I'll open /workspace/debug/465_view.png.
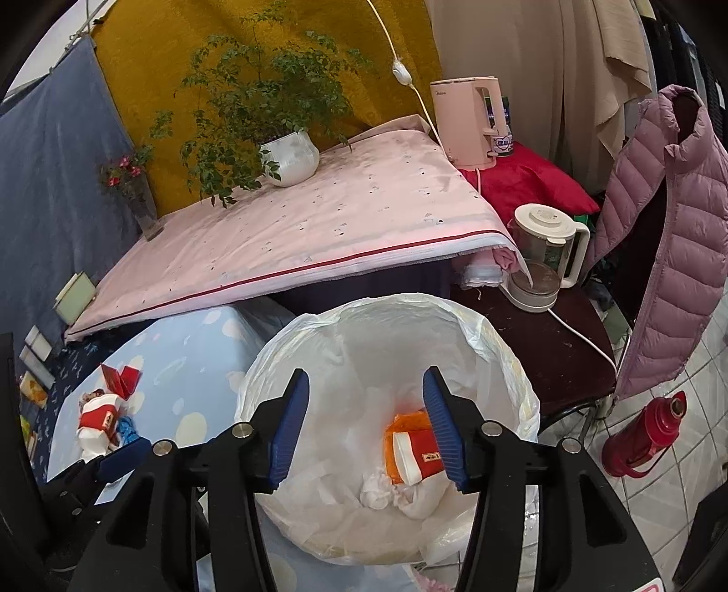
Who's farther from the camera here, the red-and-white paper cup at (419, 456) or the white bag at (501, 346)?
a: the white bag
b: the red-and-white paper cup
b
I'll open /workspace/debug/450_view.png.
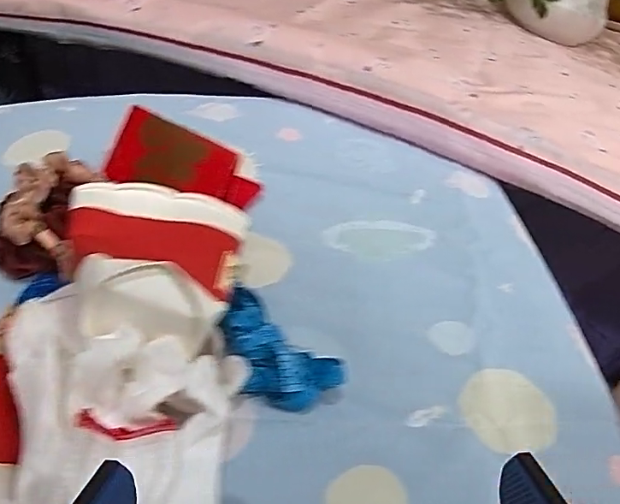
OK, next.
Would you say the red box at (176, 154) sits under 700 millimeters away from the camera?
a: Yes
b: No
a
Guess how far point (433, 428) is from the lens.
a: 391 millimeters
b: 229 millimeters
b
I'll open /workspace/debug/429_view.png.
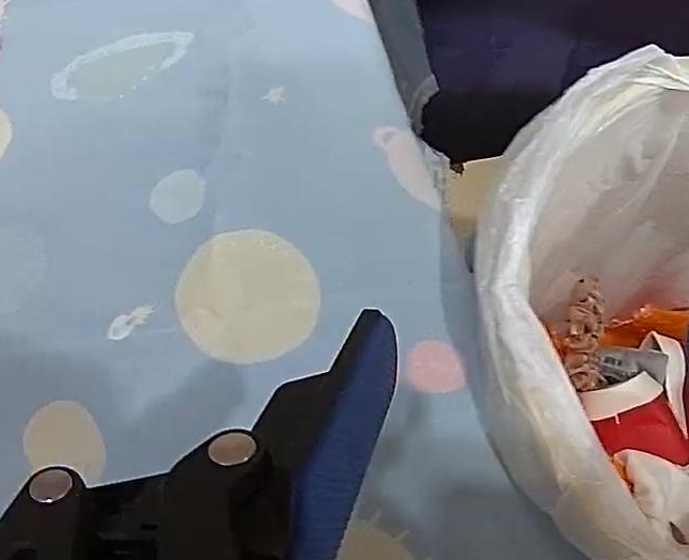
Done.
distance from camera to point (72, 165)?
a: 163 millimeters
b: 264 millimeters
b
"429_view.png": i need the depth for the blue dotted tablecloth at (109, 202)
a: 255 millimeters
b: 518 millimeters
a
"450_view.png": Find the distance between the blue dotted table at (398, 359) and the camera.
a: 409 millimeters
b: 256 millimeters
b
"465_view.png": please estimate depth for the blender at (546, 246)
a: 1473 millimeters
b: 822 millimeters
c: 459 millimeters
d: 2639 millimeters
c
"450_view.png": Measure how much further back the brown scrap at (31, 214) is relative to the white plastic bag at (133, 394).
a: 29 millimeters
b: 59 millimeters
b
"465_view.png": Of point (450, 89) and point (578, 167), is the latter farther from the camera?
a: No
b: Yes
b
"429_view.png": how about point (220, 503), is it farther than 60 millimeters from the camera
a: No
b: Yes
b
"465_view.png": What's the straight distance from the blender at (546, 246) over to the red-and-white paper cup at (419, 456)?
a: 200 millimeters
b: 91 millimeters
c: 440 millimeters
c
